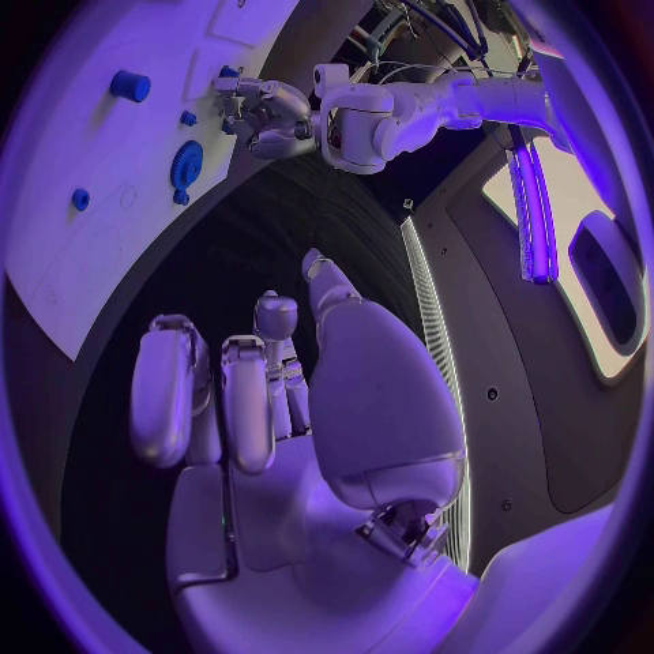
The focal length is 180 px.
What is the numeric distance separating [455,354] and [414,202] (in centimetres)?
213.9

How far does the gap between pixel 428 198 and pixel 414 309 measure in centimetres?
167.2

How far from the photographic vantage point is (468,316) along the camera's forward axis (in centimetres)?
134.8

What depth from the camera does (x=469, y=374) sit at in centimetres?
119.3

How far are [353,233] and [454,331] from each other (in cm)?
117.8

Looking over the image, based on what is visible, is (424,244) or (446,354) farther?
(424,244)

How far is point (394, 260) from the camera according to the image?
1.931 metres

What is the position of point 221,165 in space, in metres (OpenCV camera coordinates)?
(-0.208, -0.268, 0.291)

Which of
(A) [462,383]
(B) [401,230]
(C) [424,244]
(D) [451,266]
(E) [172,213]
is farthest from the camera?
(B) [401,230]

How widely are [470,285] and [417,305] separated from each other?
605 mm

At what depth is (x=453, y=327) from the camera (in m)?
1.461

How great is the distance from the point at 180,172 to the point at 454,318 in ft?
6.388

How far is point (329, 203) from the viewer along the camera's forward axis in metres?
1.499

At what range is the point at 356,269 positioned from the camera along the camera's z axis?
53.31 inches

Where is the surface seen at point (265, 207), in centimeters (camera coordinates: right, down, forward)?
(-33.7, -56.6, 97.0)

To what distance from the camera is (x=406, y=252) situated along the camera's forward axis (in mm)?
2394

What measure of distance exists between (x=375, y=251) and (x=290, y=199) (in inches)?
36.40

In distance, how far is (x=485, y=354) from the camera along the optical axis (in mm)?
1114

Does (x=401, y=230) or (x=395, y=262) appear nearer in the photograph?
(x=395, y=262)

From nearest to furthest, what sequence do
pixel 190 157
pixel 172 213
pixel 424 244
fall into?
pixel 190 157 < pixel 172 213 < pixel 424 244

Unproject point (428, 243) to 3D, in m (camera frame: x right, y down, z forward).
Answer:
(1.389, -0.879, 2.070)

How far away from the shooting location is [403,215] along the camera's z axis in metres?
2.670
